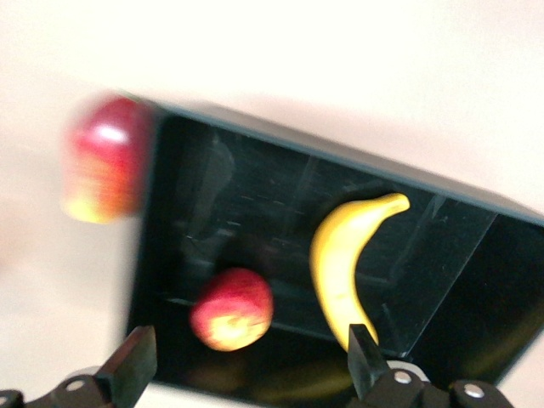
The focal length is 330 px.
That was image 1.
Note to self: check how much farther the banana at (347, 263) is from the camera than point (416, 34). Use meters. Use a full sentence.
In this image, the banana at (347, 263) is behind point (416, 34) by roughly 0.058 metres.
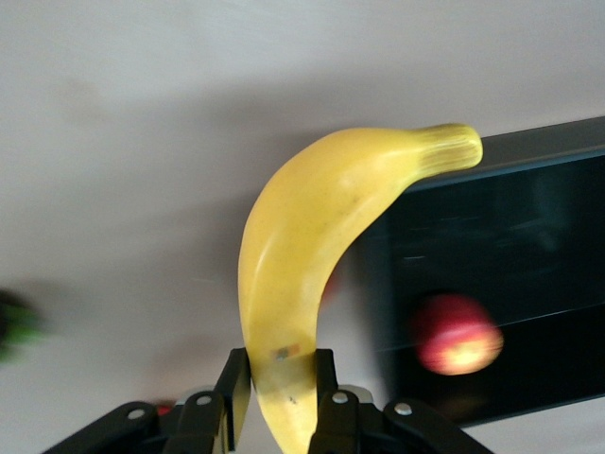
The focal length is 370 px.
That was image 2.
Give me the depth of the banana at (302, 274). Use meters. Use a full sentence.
From the look of it, the banana at (302, 274) is 0.137 metres from the camera.
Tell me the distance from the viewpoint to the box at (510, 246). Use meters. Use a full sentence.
Along the camera's viewing axis, the box at (510, 246) is 0.371 metres out.
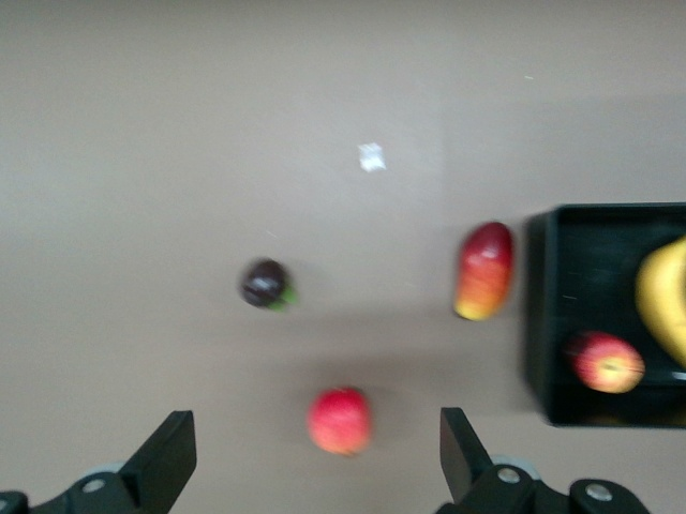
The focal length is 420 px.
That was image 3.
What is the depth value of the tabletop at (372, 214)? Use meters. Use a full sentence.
The z-distance from the camera to the tabletop at (372, 214) is 0.534 metres.
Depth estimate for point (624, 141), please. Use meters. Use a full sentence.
Seen from the camera, point (624, 141) lies at a depth of 0.504 metres.
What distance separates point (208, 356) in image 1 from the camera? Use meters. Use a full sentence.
From where the picture was taken, point (208, 356) in image 1 is about 0.324 metres away.
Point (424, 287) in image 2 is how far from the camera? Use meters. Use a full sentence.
Seen from the camera, point (424, 287) in image 2 lies at a depth of 0.381 metres.
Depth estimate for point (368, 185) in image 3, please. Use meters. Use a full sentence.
Point (368, 185) in image 3 lies at roughly 0.531 metres from the camera.
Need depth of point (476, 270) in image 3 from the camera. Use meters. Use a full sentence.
The z-distance from the camera to point (476, 270) in image 3 is 0.487 metres.
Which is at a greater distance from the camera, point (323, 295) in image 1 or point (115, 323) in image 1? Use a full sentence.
Looking at point (323, 295) in image 1 and point (115, 323) in image 1, the one further back is point (115, 323) in image 1.
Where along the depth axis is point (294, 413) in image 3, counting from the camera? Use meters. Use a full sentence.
The distance between the lens and point (294, 413) in image 3 is 0.572 metres.
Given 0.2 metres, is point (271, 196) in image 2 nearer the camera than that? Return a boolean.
True
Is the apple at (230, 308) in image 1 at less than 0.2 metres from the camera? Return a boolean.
False
